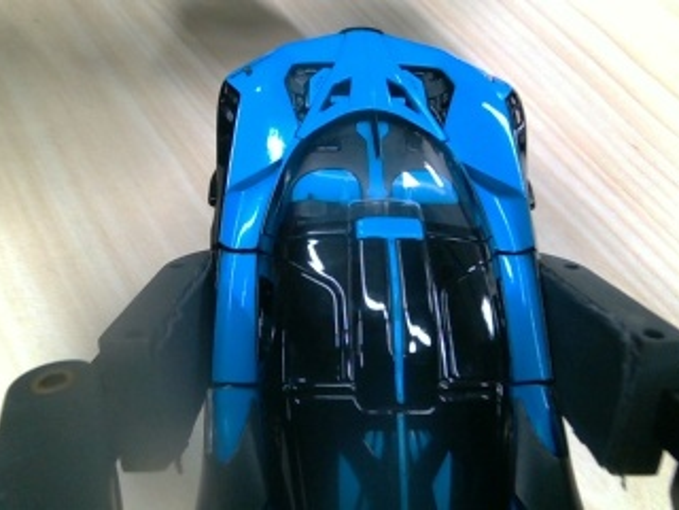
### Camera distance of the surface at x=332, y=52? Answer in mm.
Roughly 96mm from the viewpoint.

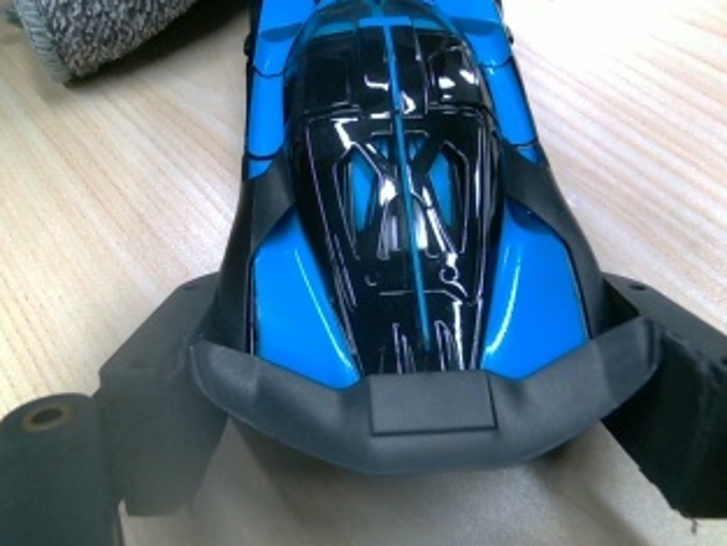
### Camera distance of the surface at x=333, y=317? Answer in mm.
Roughly 70mm from the viewpoint.

